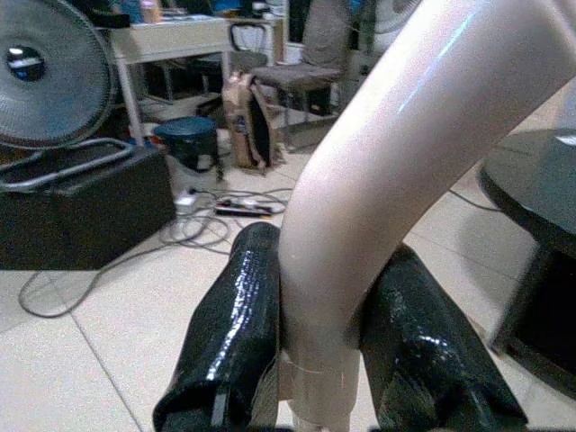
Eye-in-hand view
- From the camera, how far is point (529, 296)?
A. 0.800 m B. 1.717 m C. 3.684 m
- A
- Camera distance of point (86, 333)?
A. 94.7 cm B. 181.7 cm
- A
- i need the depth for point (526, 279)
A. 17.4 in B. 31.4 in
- B
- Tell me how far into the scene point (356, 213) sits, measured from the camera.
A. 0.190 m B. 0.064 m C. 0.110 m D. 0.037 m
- B
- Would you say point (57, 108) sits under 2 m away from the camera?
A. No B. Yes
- B
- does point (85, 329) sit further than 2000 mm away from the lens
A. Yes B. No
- B
